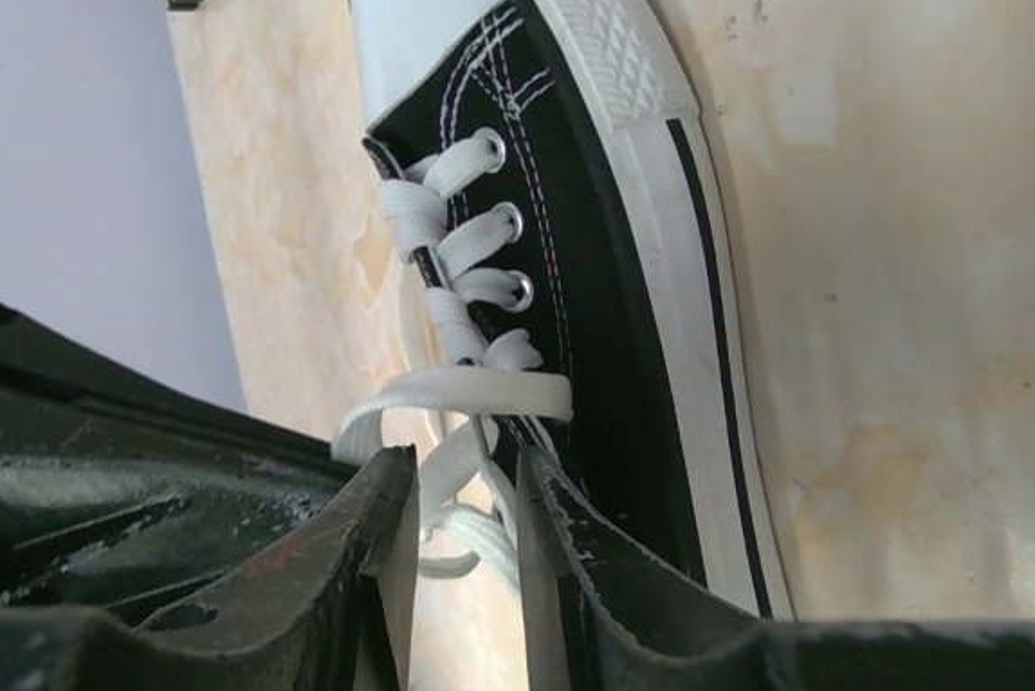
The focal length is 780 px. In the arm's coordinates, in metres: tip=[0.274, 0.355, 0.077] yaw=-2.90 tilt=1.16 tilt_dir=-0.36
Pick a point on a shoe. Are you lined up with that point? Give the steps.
Shoe: at (532, 132)
Going straight down, the gripper lands at: (489, 454)
Gap right in the image ~ -0.022 m, after correcting for the viewing angle (in raw pixels, the point is right of the landing spot)
Gap up in the image ~ 0.059 m
Image right, in the arm's axes = (cos(yaw), sin(yaw)) = (cos(-2.90), sin(-2.90)) = (-0.971, -0.239)
Image up, in the arm's axes = (-sin(yaw), cos(yaw)) = (0.239, -0.971)
Move = gap right * image right + gap up * image up = -0.022 * (-0.971, -0.239) + 0.059 * (0.239, -0.971) = (0.035, -0.052) m
Target = tip + move = (0.274, 0.355) + (0.035, -0.052) = (0.309, 0.303) m
Distance to move = sqrt(0.035**2 + (-0.052)**2) = 0.063 m
Lined up (within 0.02 m)? 0.063 >= 0.02, so no
